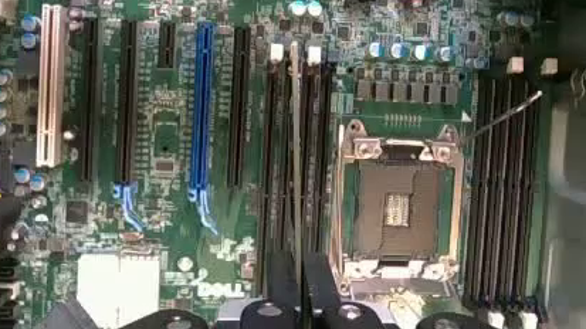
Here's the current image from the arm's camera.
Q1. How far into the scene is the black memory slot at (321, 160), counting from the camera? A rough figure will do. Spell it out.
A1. Thirty-two centimetres

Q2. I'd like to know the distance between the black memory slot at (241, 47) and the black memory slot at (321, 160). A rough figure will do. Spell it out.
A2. Eight centimetres

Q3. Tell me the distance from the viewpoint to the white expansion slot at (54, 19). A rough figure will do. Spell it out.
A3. Twenty-nine centimetres

